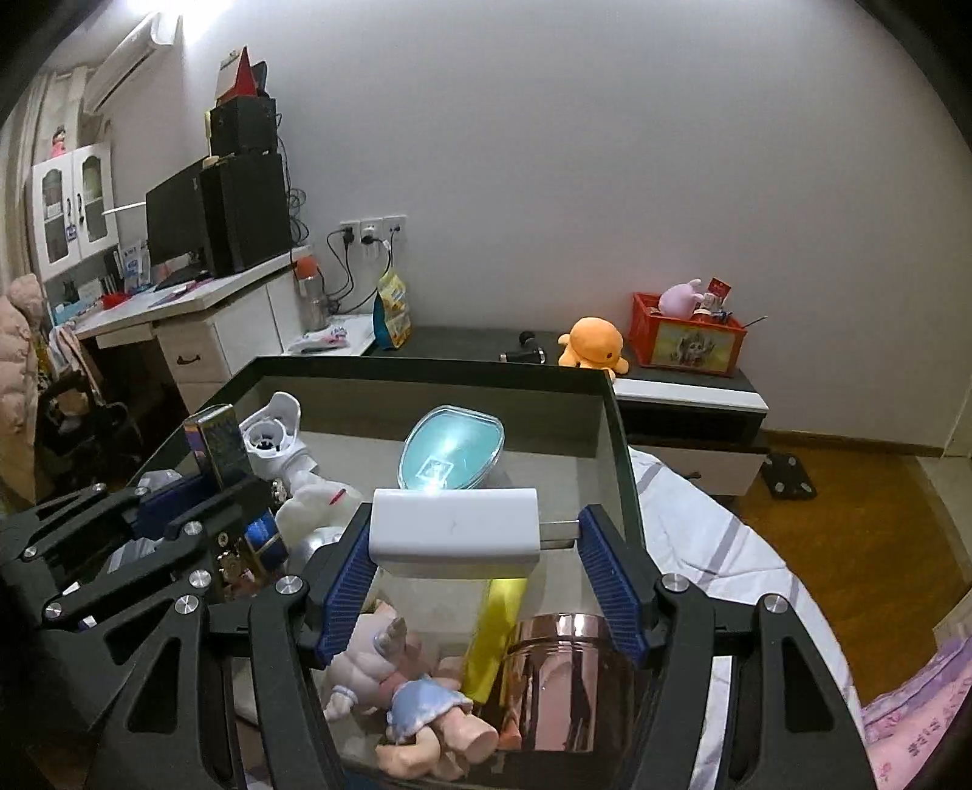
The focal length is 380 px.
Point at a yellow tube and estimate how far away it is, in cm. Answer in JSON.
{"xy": [496, 632], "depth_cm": 12.7}
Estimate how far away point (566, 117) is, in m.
0.788
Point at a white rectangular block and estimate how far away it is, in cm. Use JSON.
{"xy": [454, 535], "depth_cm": 9.8}
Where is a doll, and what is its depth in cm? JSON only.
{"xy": [414, 687], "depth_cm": 9.9}
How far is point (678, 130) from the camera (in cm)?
73.3
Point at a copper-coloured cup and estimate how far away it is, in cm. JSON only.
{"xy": [568, 687], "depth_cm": 9.6}
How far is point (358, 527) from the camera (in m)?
0.097
